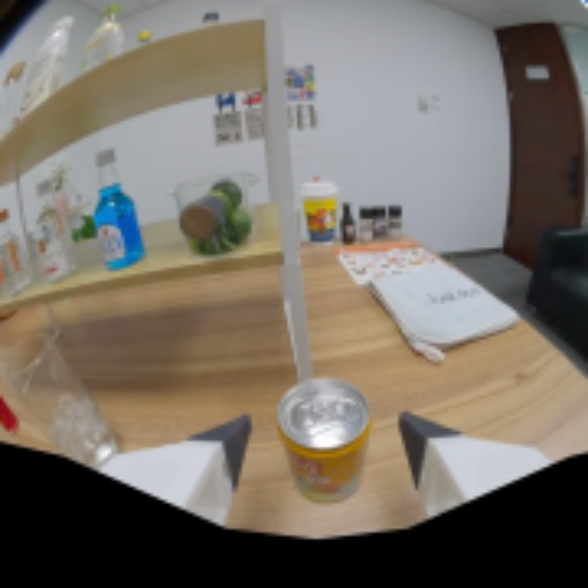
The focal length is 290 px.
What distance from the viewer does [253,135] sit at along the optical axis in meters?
1.71

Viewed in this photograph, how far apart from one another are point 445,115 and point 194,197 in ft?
7.99

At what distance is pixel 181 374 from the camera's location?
0.32 metres

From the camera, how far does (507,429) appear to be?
190mm

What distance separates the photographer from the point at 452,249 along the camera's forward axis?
2309mm

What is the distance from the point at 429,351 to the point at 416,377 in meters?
0.04

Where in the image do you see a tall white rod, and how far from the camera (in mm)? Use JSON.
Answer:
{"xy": [285, 194], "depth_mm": 177}

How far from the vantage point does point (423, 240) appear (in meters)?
2.23

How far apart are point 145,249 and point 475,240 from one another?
280.1 centimetres

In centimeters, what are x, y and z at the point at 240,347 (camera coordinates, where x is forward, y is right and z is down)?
(36.3, -7.1, 7.0)

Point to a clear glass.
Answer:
(63,400)

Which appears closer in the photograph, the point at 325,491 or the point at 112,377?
the point at 325,491

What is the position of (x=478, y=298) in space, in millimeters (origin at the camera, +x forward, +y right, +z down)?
(369, 279, 10)

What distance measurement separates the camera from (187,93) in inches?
9.77

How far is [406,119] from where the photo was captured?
1740 millimetres

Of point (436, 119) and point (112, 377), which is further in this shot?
point (436, 119)

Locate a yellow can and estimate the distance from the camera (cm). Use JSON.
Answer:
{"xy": [325, 442], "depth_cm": 13.4}

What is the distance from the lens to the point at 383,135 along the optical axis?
5.877ft

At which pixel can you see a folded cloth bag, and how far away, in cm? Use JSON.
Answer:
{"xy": [445, 311], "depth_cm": 34.8}

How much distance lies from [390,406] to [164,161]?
2040mm

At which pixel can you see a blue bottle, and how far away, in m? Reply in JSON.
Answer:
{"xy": [112, 227], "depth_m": 0.187}

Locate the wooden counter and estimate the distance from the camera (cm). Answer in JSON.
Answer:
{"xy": [491, 380], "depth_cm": 25.0}

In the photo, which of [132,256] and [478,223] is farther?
[478,223]
